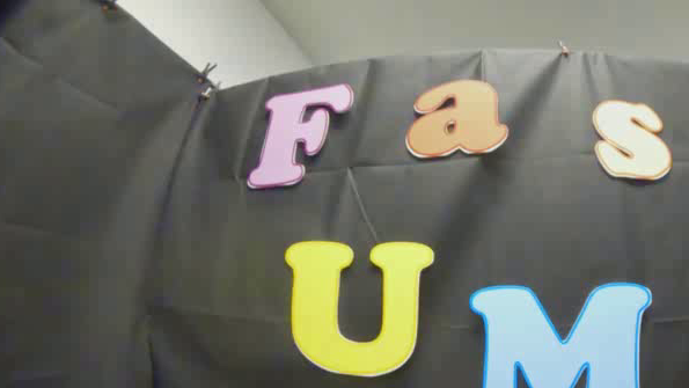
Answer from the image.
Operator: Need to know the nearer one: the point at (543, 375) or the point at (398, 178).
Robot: The point at (543, 375) is closer.
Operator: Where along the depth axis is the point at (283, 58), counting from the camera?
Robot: Maybe 275.3 centimetres.
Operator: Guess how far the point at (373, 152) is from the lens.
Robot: Somewhere near 95.0 centimetres.
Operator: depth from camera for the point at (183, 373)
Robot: I'd estimate 84.5 centimetres.
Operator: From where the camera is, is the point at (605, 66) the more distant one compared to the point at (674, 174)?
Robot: yes
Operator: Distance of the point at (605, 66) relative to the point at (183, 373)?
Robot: The distance is about 148.9 centimetres.
